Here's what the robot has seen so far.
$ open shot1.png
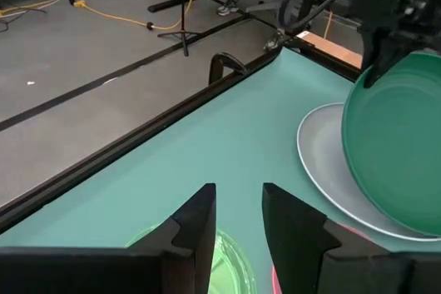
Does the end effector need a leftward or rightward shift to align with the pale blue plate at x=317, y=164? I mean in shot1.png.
right
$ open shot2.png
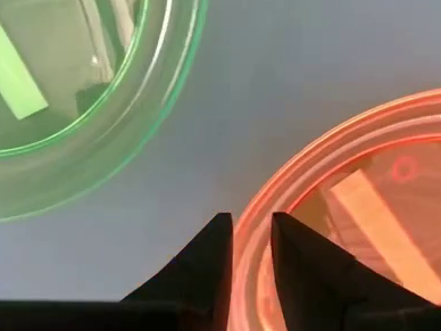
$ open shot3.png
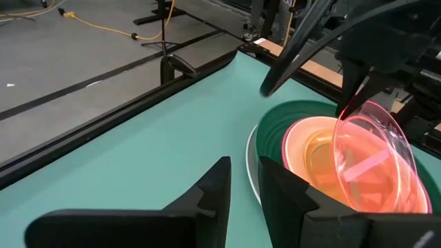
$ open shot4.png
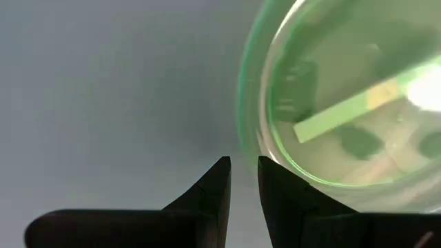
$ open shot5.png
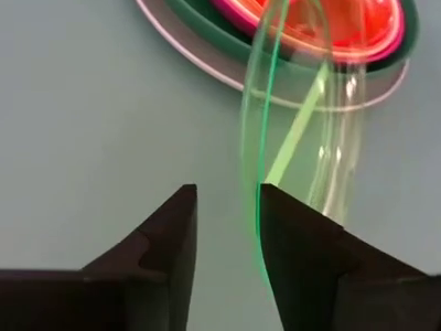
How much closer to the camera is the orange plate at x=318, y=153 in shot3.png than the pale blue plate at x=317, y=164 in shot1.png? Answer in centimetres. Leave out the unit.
9.5
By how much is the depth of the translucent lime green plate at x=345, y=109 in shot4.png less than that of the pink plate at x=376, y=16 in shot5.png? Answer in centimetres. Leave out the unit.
16.6
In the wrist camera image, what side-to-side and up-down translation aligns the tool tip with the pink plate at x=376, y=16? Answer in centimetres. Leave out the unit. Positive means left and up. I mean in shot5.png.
-13.9, 4.9
